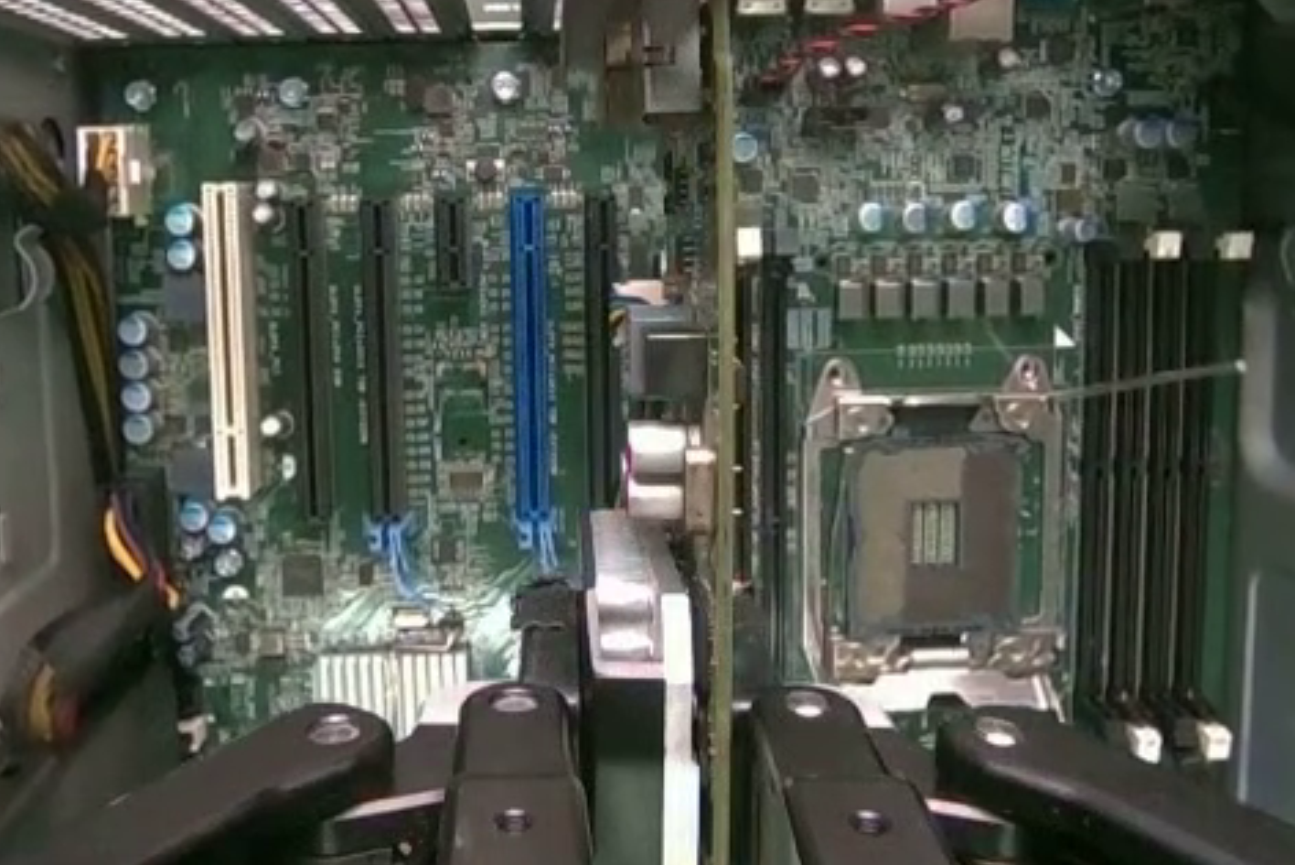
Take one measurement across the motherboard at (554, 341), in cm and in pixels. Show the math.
True size ≈ 31.5 cm
Edge pixels: (122, 343), (1228, 340)
Apparent size = √((1228 − 122)² + (343 − 340)²) = 1106 px
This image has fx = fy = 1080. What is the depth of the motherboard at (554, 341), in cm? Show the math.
Depth = focal length × true size / apparent size = 1080 × 31.5 / 1106 = 30.8 cm
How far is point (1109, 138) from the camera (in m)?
0.307
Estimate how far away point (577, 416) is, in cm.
30.5
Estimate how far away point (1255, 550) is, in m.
0.312
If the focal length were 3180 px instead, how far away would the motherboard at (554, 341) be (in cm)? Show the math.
Depth = focal length × true size / apparent size = 3180 × 31.5 / 1106 = 90.6 cm
